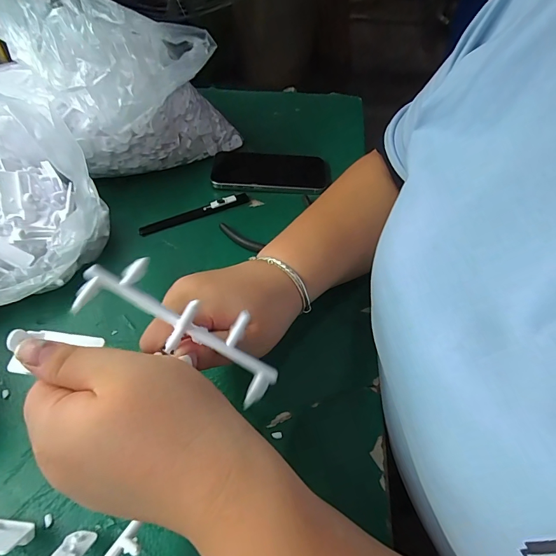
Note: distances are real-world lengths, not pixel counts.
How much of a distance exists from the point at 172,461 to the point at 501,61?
272 millimetres

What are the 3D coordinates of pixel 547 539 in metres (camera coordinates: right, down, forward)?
(0.093, 0.090, 0.129)

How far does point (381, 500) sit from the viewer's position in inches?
10.20

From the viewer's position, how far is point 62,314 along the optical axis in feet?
1.135

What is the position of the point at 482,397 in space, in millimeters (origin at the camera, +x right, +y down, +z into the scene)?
(87, 51, 159)

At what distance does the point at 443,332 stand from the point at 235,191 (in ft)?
1.116

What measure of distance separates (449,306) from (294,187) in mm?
312

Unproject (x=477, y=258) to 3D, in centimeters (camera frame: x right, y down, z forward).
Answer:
(10.5, -1.0, 19.6)

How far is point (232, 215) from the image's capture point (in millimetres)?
442

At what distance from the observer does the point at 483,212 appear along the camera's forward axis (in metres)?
0.206

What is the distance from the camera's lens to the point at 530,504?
0.133 m

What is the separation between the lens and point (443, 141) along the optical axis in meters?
0.251

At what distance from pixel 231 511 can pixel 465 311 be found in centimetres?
14.0

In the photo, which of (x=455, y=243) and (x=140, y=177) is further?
(x=140, y=177)

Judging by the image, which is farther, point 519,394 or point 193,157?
point 193,157

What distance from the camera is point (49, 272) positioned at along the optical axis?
0.969ft

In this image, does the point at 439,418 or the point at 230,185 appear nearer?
the point at 439,418

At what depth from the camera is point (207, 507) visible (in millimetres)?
152

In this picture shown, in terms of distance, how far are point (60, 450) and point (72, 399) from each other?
21 mm

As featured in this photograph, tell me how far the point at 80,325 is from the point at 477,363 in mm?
323

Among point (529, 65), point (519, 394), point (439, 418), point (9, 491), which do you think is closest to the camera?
point (519, 394)

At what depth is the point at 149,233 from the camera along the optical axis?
414 millimetres

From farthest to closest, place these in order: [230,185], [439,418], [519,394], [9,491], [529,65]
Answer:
[230,185] > [9,491] > [529,65] > [439,418] > [519,394]
